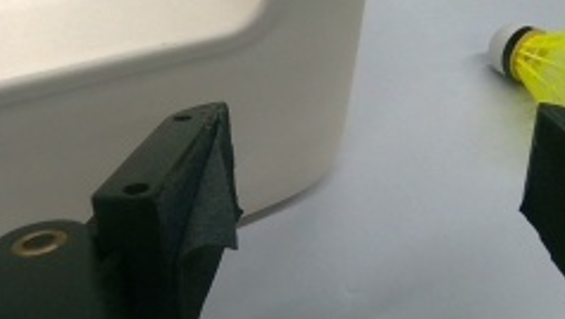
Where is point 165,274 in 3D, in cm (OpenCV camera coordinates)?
(-1.7, 1.7, 8.0)

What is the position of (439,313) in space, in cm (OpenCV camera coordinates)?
(5.3, 5.2, 16.7)

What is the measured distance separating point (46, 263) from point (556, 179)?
0.087 meters

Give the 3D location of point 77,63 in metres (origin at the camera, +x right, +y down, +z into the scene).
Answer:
(-0.042, -0.020, 0.115)

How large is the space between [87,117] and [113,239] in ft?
0.178

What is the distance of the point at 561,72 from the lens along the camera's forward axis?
221mm

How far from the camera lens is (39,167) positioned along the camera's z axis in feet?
0.428

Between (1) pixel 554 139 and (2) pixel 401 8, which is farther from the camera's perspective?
(2) pixel 401 8

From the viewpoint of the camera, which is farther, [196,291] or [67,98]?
[67,98]

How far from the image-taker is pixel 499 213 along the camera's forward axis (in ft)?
0.641

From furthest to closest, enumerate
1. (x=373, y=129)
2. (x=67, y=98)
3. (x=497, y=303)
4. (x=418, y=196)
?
(x=373, y=129), (x=418, y=196), (x=497, y=303), (x=67, y=98)

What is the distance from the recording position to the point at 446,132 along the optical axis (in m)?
0.227

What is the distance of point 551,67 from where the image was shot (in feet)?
0.730

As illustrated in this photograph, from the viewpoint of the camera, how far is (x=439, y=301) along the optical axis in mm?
170

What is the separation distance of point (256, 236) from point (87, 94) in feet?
0.288

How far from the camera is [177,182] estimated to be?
84 millimetres

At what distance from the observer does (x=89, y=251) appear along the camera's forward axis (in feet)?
0.247

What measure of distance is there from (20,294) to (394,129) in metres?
0.182

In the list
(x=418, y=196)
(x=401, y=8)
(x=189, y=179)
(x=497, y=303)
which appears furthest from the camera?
(x=401, y=8)

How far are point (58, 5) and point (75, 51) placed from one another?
39mm

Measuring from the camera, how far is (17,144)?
123 millimetres

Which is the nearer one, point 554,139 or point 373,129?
point 554,139

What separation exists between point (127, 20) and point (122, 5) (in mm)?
13
